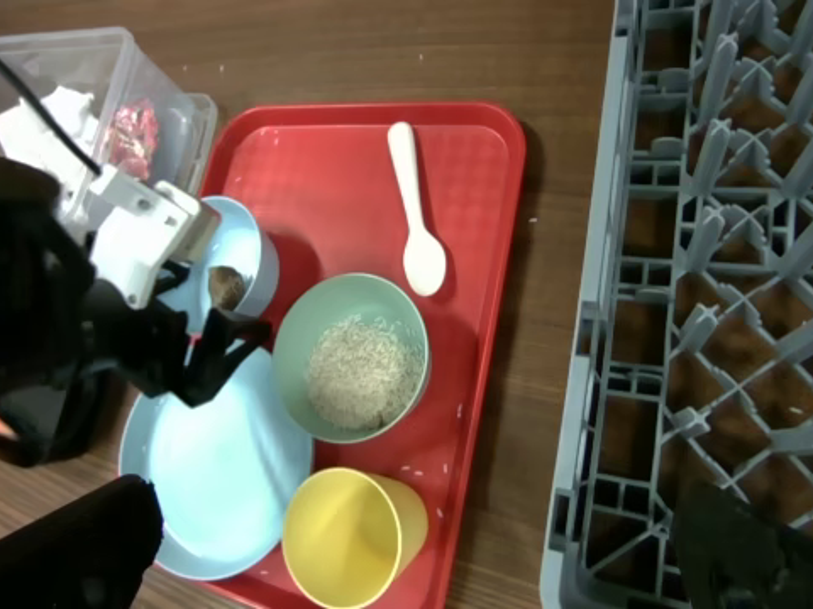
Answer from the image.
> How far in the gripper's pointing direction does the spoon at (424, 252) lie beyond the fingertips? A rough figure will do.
Still 33 centimeters.
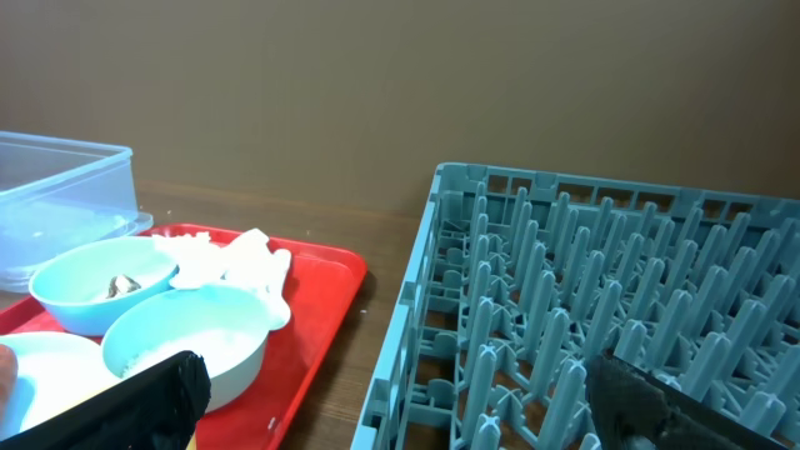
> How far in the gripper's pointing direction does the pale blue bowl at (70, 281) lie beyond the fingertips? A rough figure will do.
Still 25 centimeters.
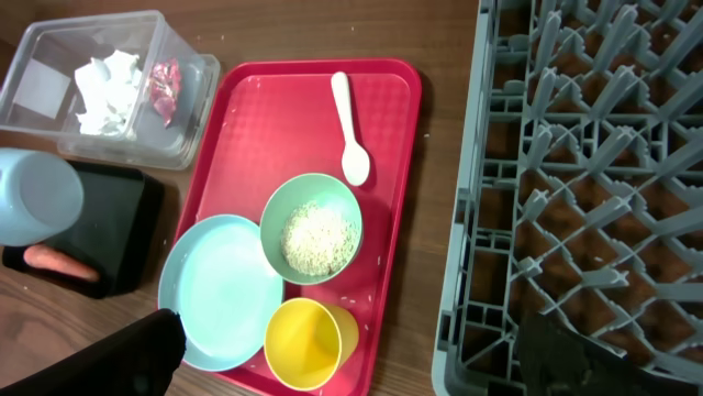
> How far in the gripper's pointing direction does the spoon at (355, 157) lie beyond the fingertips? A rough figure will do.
Still 33 centimeters.
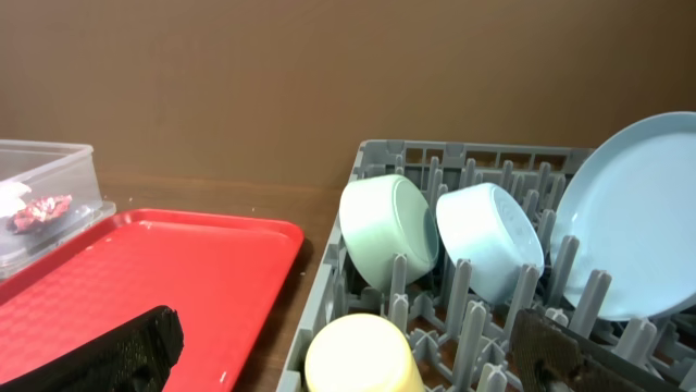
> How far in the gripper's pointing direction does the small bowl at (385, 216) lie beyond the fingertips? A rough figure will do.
Still 20 centimeters.
